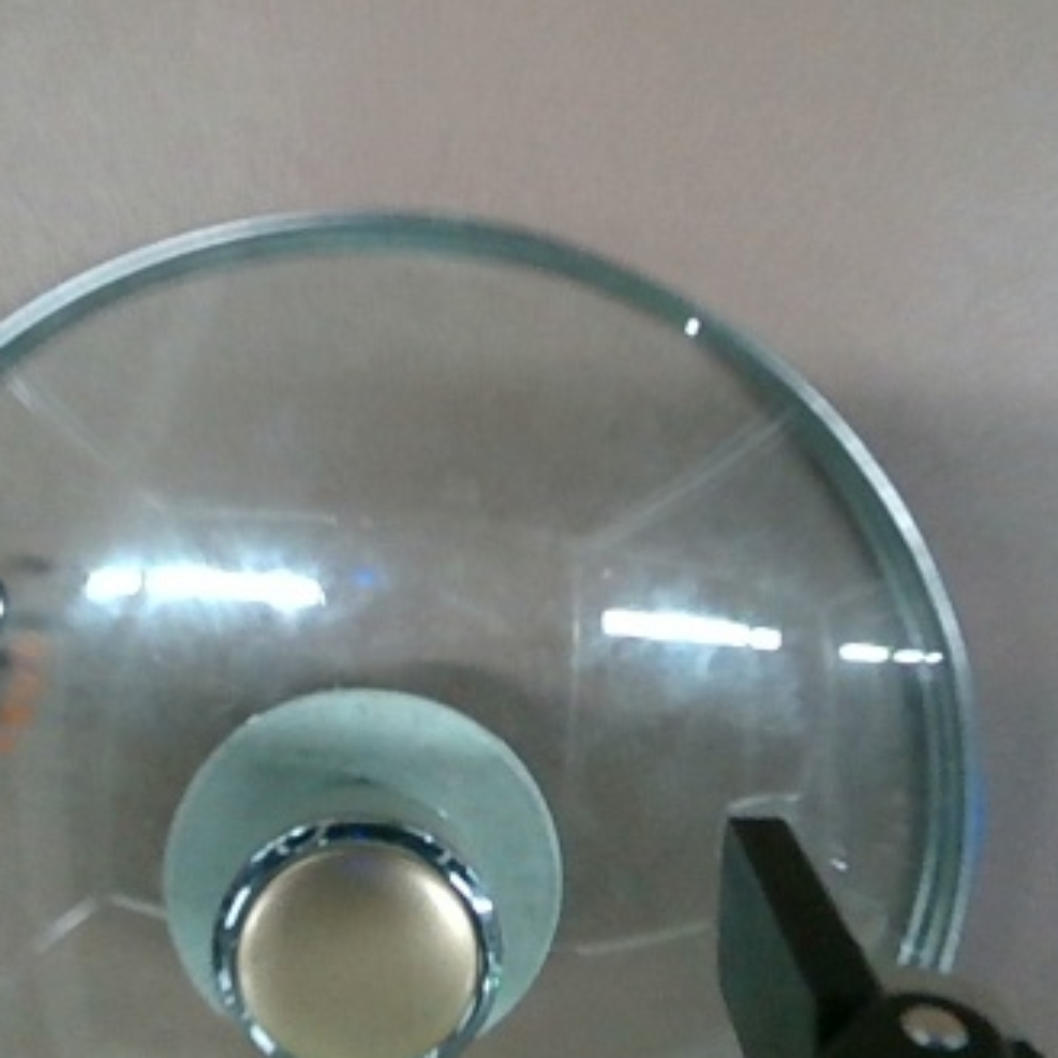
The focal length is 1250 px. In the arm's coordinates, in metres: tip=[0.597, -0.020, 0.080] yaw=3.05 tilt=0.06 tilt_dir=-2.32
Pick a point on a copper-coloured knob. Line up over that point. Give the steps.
Copper-coloured knob: pixel (355, 950)
Spot straight below the gripper: (364, 755)
Error right in the image ≈ -0.002 m
Error up in the image ≈ -0.022 m
Image right, in the arm's axes = (cos(yaw), sin(yaw)) = (cos(3.05), sin(3.05)) = (-0.996, 0.091)
Image up, in the arm's axes = (-sin(yaw), cos(yaw)) = (-0.091, -0.996)
Move = error right × image right + error up × image up = -0.002 × (-0.996, 0.091) + (-0.022) × (-0.091, -0.996) = (0.004, 0.022) m
Target = tip + move = (0.597, -0.020) + (0.004, 0.022) = (0.601, 0.002) m
Distance to move = √(0.004² + 0.022²) = 0.022 m
Lined up before moving (within 0.02 m)? 0.022 ≥ 0.02, so no
